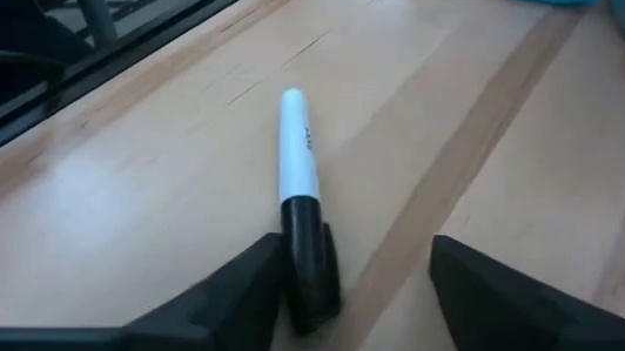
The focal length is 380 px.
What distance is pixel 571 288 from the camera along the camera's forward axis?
0.087 metres

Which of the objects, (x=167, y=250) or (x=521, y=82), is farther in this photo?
(x=521, y=82)

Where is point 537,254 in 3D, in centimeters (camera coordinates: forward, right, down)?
(9.1, 5.5, 1.9)

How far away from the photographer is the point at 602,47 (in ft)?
0.439

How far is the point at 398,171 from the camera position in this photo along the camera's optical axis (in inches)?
3.95

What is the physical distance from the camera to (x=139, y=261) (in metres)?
0.088

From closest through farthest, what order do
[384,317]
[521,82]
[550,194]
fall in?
1. [384,317]
2. [550,194]
3. [521,82]

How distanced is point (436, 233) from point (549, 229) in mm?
29

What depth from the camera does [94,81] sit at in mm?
122

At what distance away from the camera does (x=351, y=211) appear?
94 millimetres

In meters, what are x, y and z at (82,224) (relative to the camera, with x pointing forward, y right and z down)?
(0.093, -0.056, 0.012)

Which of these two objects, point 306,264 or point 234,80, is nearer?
point 306,264

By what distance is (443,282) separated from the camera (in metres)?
0.086

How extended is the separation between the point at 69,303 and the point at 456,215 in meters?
0.093

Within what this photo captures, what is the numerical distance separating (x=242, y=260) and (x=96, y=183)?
0.164 feet

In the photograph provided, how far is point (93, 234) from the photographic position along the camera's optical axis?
0.092 metres

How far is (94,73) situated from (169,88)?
28 millimetres

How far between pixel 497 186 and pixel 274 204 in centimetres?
6.1

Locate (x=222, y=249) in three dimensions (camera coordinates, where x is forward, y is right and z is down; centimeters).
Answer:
(9.0, -2.1, 1.7)

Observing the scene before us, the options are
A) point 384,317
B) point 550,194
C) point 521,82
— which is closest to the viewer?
point 384,317

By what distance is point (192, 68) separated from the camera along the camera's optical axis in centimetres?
12.4

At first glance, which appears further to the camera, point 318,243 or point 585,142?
point 585,142
